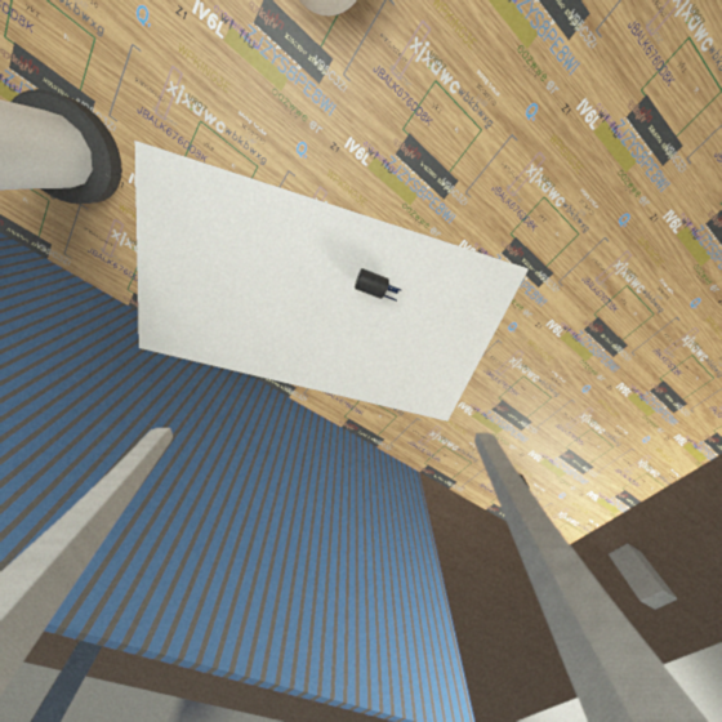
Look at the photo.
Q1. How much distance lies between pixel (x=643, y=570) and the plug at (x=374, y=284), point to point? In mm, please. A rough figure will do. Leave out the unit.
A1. 2718

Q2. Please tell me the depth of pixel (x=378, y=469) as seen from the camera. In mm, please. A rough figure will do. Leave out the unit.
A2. 1006

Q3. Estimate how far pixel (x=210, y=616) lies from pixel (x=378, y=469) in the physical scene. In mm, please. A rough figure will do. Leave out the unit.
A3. 594

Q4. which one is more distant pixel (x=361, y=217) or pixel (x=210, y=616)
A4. pixel (x=210, y=616)

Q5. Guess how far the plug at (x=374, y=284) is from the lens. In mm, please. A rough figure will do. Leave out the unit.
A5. 360

